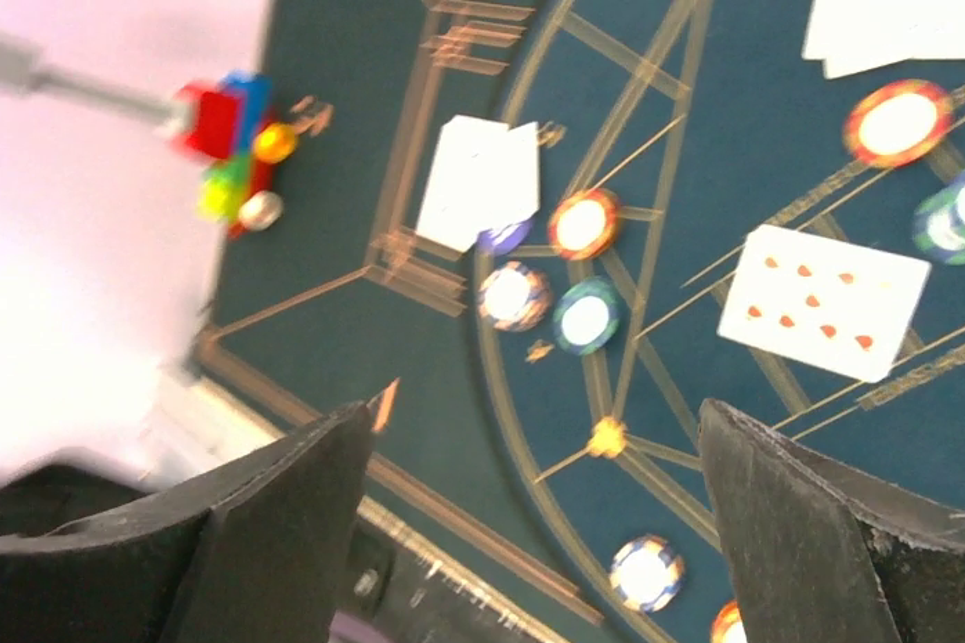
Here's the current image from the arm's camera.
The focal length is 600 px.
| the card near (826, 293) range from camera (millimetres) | 328 |
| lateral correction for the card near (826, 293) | right |
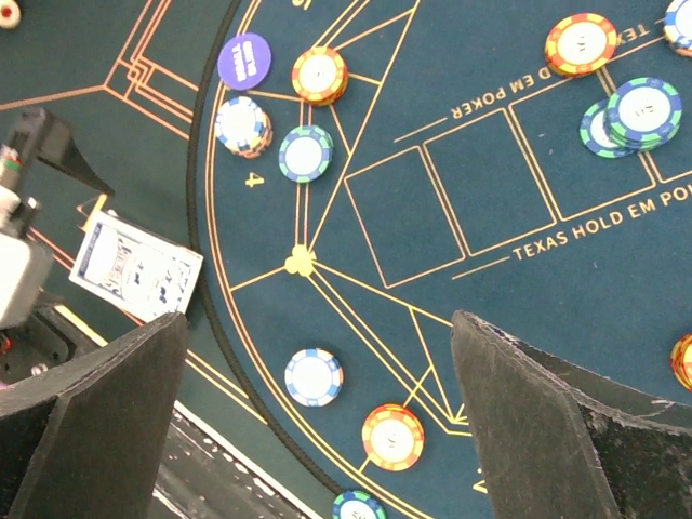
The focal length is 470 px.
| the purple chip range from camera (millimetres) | 381 |
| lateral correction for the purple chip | left |
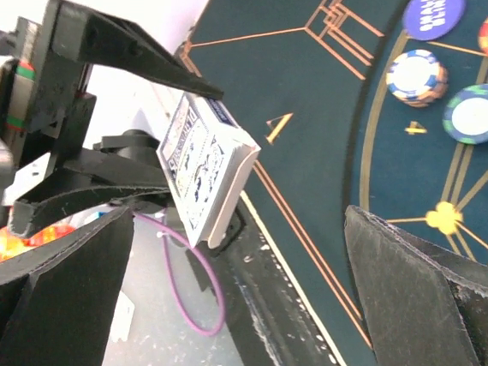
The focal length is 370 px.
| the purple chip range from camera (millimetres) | 307 |
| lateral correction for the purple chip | right |
